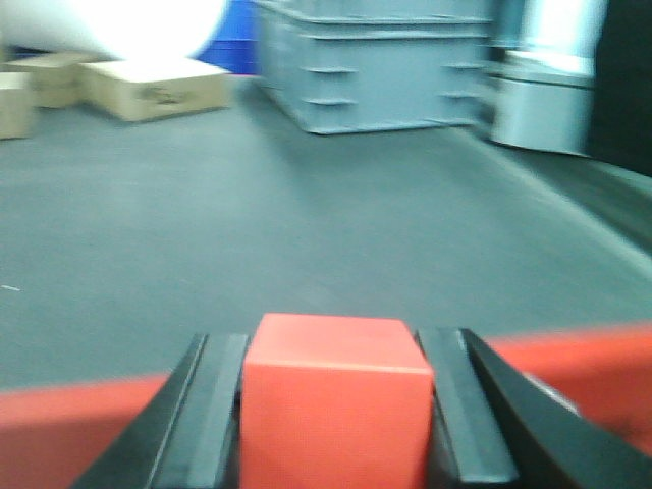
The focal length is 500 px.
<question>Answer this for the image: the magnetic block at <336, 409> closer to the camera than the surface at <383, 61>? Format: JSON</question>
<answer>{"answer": true}</answer>
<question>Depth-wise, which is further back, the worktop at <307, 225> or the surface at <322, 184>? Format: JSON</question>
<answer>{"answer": "surface at <322, 184>"}</answer>
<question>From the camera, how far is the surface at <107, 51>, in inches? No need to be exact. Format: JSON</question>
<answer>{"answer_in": 48}</answer>
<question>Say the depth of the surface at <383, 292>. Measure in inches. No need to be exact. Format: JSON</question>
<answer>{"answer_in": 23}</answer>
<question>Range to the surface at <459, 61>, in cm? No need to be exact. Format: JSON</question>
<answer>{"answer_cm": 109}</answer>
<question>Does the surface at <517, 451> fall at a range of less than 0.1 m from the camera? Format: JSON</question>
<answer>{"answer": true}</answer>
